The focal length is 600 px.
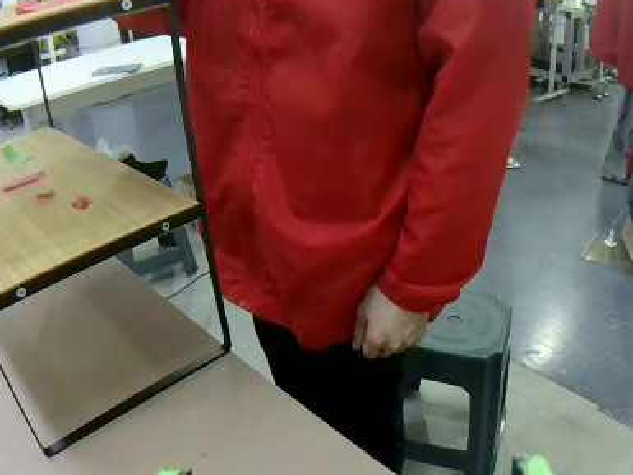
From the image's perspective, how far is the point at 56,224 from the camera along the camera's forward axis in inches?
19.02

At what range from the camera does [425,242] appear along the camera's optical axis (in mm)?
539

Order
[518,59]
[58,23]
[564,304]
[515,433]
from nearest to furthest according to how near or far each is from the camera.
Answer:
1. [58,23]
2. [518,59]
3. [515,433]
4. [564,304]

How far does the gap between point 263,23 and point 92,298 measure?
376 mm

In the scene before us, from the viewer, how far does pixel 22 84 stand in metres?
1.898

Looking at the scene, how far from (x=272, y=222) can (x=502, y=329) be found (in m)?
0.809

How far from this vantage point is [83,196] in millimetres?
532

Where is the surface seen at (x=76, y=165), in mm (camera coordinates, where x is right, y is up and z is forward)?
(-261, 84, 610)

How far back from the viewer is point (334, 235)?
1.926 feet

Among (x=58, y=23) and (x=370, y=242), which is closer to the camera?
(x=58, y=23)

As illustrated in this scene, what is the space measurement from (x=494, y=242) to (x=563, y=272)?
13.28 inches

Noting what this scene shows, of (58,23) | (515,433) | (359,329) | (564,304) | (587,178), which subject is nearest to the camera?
(58,23)

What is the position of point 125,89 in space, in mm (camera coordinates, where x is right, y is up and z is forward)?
(-606, 483, 1797)

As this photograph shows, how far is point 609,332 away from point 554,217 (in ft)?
2.801

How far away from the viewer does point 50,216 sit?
1.642 feet

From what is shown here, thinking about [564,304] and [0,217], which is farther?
[564,304]

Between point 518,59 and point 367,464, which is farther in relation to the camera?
point 518,59

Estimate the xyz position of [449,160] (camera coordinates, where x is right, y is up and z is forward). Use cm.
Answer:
(11.6, 6.9, 50.9)

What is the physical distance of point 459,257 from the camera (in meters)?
0.547

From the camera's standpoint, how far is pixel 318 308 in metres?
0.636

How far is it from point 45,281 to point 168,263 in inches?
77.50

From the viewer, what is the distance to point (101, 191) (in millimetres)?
535

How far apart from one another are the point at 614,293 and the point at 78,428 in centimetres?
203.9
